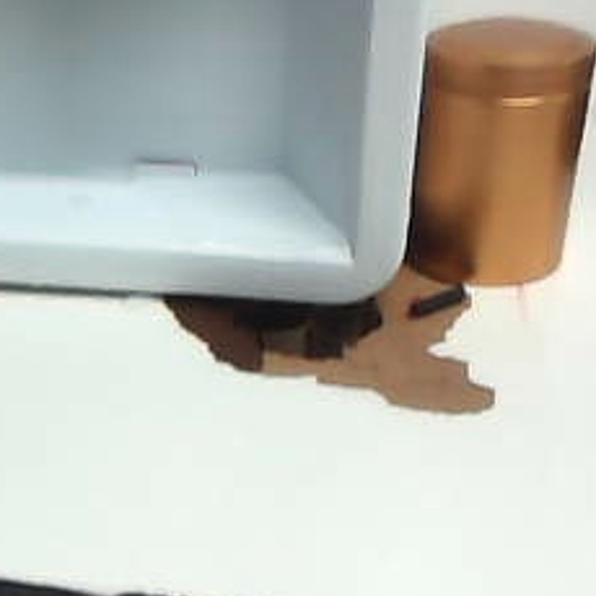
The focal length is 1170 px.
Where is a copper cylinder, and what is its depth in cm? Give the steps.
Position in the image: (506, 81)
Endpoints: (488, 282), (514, 19)
Size in pixels = √((514 - 488)² + (282 - 19)²) = 264 px
Actual size ≈ 7.1 cm
Distance from the camera = focal length × actual size / size in pixels = 1170 × 7.1 / 264 = 31.5 cm
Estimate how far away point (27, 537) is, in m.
0.248
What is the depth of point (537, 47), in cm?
30.7
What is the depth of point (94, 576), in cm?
23.9
